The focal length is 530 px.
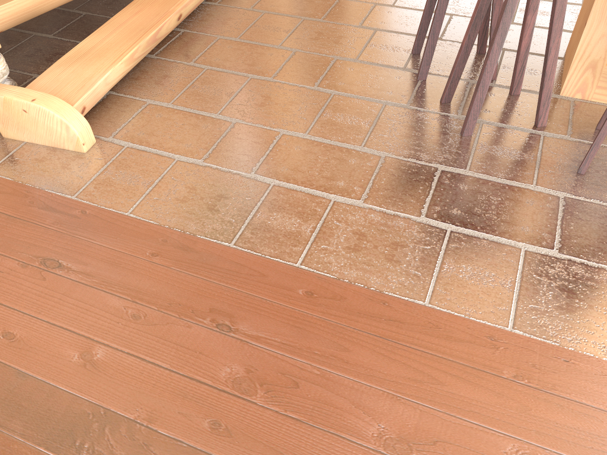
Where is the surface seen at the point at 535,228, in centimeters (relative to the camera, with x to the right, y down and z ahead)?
(97, 0, 220)

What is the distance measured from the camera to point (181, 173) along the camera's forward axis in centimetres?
251

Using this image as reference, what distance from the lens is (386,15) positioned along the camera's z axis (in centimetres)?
363

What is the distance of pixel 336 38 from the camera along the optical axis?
342cm

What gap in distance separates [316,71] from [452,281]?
166 centimetres

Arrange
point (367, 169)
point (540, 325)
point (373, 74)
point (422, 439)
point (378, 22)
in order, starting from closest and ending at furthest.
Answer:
1. point (422, 439)
2. point (540, 325)
3. point (367, 169)
4. point (373, 74)
5. point (378, 22)

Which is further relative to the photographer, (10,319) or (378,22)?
(378,22)

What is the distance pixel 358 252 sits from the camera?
7.01ft

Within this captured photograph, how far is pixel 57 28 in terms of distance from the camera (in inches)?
143

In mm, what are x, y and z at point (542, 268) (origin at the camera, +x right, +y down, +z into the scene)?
(933, 161, 2055)

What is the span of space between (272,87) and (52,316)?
5.67ft

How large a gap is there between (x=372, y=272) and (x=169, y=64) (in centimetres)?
199

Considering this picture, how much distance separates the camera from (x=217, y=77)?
3.11 m

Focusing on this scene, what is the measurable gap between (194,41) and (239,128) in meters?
1.05

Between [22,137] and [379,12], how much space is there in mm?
2428

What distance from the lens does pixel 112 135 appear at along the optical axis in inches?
108

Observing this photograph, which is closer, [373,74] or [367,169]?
[367,169]

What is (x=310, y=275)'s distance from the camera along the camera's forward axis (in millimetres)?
2061

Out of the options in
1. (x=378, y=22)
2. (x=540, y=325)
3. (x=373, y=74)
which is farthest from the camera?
(x=378, y=22)

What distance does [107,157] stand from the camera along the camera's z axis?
8.57ft

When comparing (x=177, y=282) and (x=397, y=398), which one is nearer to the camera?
(x=397, y=398)

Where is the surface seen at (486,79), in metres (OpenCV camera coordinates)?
(0.86, -0.69, 2.46)

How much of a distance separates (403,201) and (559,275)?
0.69 m
